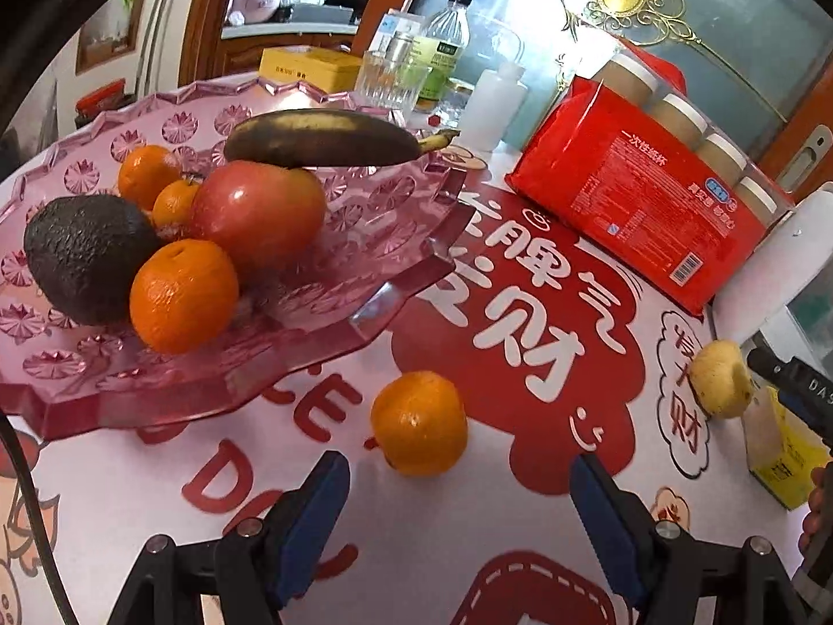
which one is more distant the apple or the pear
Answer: The pear.
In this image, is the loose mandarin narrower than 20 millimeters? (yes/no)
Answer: No.
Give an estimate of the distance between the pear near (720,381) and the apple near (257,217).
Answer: Roughly 335 millimeters.
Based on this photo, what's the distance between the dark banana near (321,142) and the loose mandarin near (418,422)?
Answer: Roughly 123 millimeters.
